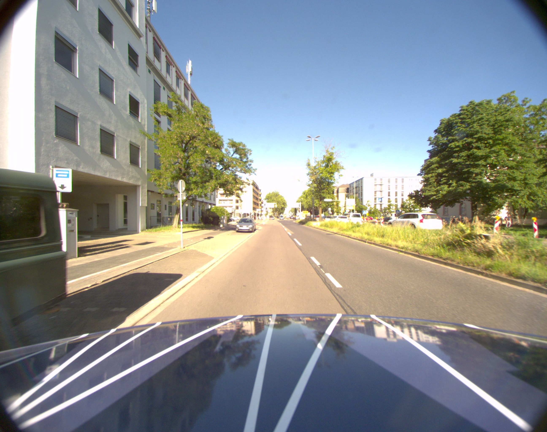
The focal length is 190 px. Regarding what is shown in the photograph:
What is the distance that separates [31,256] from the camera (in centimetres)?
188

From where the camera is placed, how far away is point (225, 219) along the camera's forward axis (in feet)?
90.8

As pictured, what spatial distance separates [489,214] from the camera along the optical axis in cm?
3335

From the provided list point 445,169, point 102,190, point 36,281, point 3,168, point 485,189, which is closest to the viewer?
point 36,281

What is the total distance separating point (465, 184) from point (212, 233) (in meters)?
30.6

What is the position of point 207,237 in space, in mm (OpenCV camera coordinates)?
(-5163, 1453, 14745)

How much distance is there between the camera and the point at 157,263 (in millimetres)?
6666

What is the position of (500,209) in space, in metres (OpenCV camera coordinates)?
(31.79, -1.19, 27.04)

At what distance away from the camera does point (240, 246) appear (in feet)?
36.9

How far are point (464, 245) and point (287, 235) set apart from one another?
12.0 meters

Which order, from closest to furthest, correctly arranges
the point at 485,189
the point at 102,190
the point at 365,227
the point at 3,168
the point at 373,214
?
the point at 3,168, the point at 365,227, the point at 102,190, the point at 485,189, the point at 373,214

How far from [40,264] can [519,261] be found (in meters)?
8.33

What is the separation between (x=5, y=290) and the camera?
1.65 meters

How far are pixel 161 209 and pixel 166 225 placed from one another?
1.86 metres

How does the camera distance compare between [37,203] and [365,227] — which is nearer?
[37,203]

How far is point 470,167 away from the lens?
88.3ft

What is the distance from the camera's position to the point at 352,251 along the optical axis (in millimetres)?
8669

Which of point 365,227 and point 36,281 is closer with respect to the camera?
point 36,281

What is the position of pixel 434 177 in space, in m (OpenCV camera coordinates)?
(22.86, -5.83, 27.38)

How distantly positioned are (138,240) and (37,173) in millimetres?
5301

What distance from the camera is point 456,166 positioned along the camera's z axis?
2606 centimetres

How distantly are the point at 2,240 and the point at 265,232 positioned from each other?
59.4 ft

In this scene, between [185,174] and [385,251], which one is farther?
[185,174]
